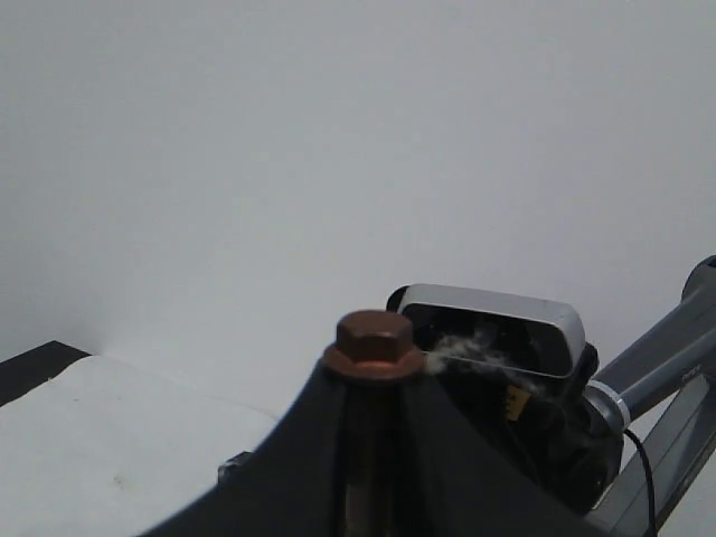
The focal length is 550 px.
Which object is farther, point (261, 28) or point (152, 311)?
point (152, 311)

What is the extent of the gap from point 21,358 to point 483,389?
0.722m

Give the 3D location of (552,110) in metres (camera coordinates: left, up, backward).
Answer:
(-0.190, 0.132, -0.547)

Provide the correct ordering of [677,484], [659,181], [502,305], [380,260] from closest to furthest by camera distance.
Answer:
1. [502,305]
2. [677,484]
3. [659,181]
4. [380,260]

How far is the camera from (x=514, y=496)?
0.069m

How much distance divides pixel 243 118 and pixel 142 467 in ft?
1.361

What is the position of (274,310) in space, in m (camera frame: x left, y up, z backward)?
(0.106, -0.083, -0.693)

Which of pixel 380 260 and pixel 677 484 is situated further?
pixel 380 260

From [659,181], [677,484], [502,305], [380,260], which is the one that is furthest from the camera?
[380,260]

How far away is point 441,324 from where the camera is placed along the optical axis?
0.771 feet

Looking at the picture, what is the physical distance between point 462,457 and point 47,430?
70.7 cm

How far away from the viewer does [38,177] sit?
723 mm

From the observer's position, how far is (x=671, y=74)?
51.2cm

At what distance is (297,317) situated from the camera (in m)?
0.689

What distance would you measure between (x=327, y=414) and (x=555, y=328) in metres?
0.148

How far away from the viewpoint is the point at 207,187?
26.31 inches

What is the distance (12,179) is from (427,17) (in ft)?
1.878

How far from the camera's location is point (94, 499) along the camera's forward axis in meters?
0.572

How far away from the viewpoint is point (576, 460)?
274mm

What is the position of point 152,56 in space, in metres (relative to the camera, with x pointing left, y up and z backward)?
(0.236, 0.215, -0.636)

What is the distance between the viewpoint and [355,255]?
647 mm

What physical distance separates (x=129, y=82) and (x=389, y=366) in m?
0.649

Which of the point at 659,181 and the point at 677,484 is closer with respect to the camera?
the point at 677,484
